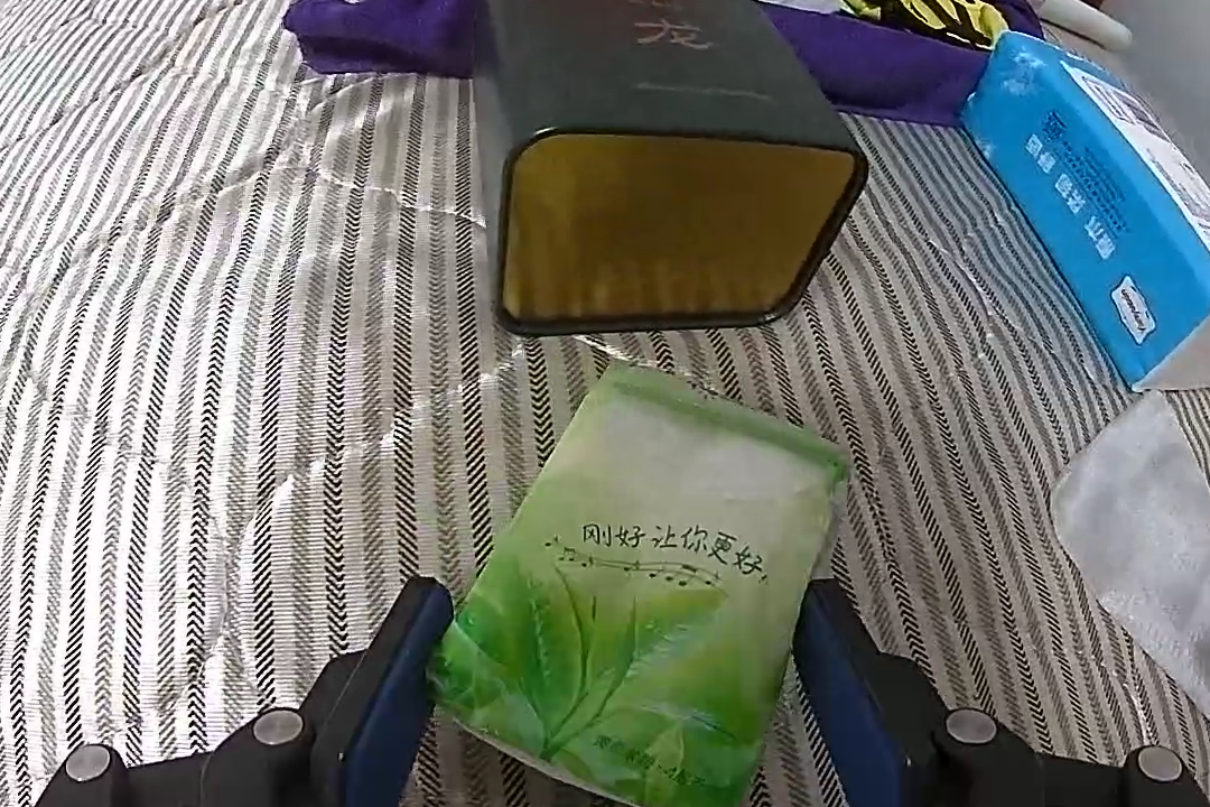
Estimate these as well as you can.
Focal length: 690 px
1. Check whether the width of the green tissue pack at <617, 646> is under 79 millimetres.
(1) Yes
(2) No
(1) Yes
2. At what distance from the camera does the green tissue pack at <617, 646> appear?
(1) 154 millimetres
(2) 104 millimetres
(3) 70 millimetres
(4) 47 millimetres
(2) 104 millimetres
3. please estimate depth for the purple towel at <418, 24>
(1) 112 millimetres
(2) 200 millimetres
(2) 200 millimetres
